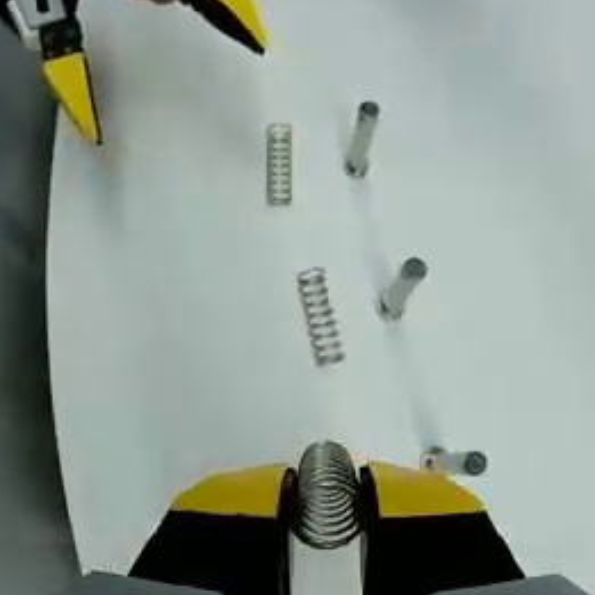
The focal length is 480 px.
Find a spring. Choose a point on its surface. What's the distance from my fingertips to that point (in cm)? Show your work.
Where the fingertips would meet: at (325, 481), depth ≈ 12.5 cm
Spring: at (324, 336), depth ≈ 25.9 cm
Forward = object depth − fingertip depth = 25.9 − 12.5 = 13.4 cm
Right of the fingertips ≈ 0.3 cm
Down from the fingertips ≈ -2.1 cm
Total distance = √(forward² + right² + down²) = √(13.4² + 0.3² + (-2.1)²) = 13.6 cm
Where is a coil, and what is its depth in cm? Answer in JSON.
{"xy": [279, 135], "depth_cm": 30.9}
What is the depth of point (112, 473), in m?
0.223
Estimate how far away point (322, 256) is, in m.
0.278
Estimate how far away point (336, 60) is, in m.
0.345
